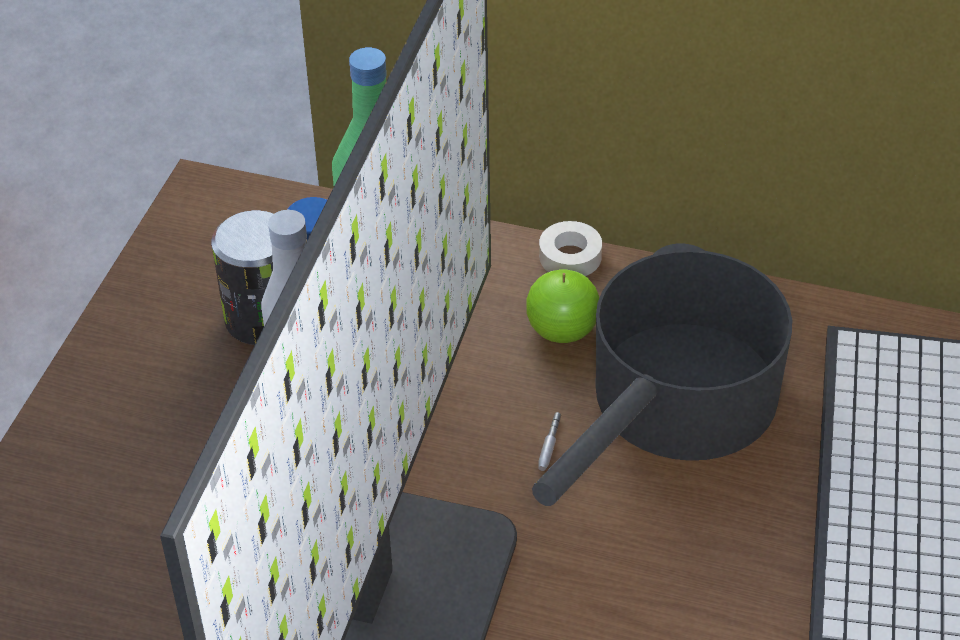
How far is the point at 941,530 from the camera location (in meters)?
1.534

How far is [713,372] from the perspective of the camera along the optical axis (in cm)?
167.5

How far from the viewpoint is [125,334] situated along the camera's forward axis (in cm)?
172.6

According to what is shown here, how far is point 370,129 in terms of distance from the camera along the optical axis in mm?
1187

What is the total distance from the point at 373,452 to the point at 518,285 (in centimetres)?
45.6

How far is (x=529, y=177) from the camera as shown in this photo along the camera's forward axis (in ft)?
7.435

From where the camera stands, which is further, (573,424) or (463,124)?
(573,424)

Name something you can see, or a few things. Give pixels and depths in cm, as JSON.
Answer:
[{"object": "keyboard", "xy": [888, 489], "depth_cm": 156.1}]

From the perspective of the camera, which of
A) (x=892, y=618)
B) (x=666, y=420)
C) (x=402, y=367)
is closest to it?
(x=402, y=367)

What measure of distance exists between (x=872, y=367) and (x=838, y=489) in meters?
0.147

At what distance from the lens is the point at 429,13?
1.272m

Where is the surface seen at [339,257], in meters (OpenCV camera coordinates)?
(-0.089, -0.039, 1.161)

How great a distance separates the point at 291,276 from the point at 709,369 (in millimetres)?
671

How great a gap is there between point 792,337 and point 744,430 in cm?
15.1

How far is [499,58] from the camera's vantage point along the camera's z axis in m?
2.147

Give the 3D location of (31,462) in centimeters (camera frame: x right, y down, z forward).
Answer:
(-39.5, 12.6, 161.9)

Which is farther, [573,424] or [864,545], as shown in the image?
[573,424]

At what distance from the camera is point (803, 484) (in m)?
1.588
